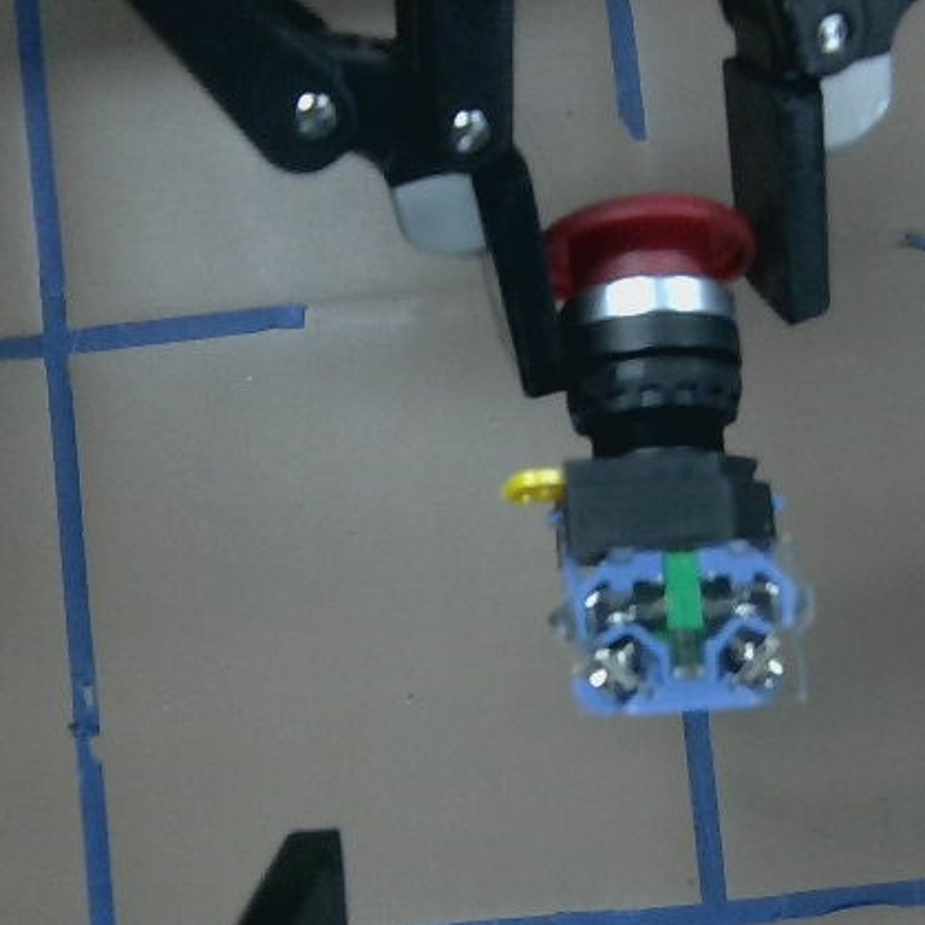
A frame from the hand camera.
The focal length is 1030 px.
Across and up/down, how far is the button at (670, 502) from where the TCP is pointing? Right 0.5cm, up 5.1cm.
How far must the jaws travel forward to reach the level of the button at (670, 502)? 2.7cm.
